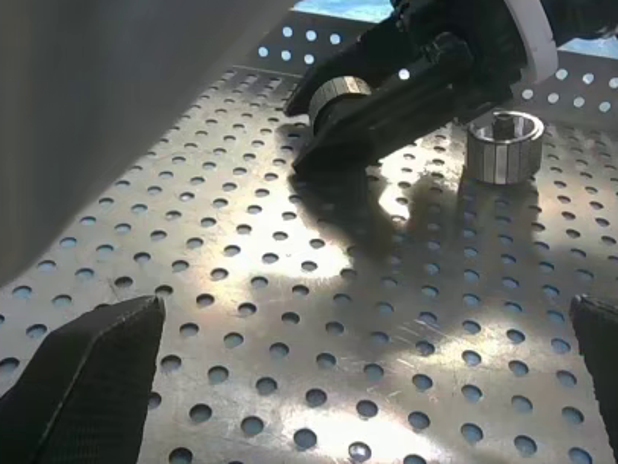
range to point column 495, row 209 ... 11 in
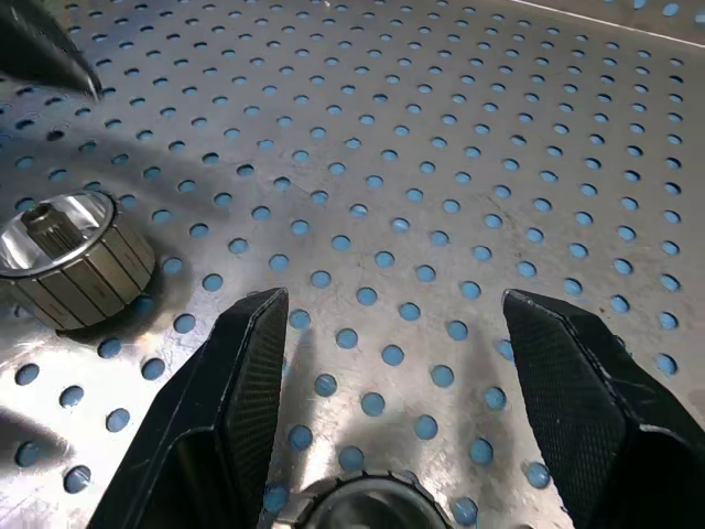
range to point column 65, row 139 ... 7 in
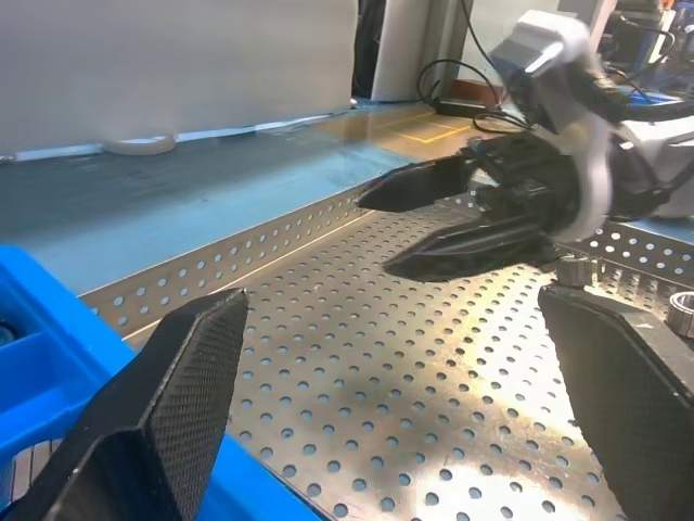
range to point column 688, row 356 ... 3 in
